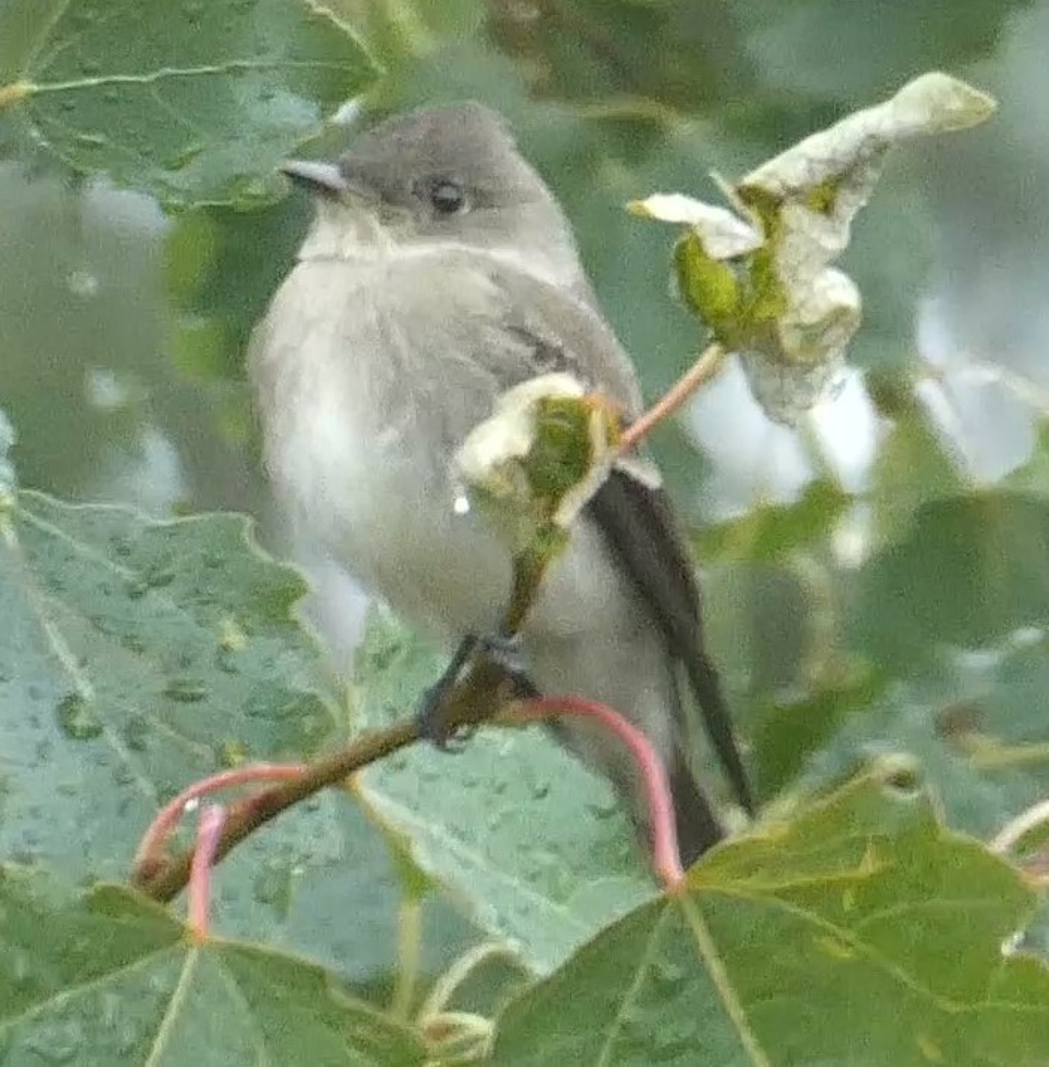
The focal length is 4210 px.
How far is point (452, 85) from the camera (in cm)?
66.9
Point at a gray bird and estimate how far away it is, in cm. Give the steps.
Position in the image: (423, 378)
Edges: (339, 163), (691, 855)
Size in the image = sqrt((691 - 339)**2 + (855 - 163)**2) = 776 px
Real size ~ 12.3 cm
Depth = focal length * real size / size in the image = 4210 * 12.3 / 776 = 66.7 cm
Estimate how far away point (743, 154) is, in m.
0.65
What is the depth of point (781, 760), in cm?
67.5
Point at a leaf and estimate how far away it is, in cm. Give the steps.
Position in the image: (499, 815)
Edges: (358, 654), (603, 922)
Size in the image = sqrt((603 - 358)**2 + (922 - 654)**2) = 363 px
Real size ~ 4.8 cm
Depth = focal length * real size / size in the image = 4210 * 4.8 / 363 = 55.7 cm
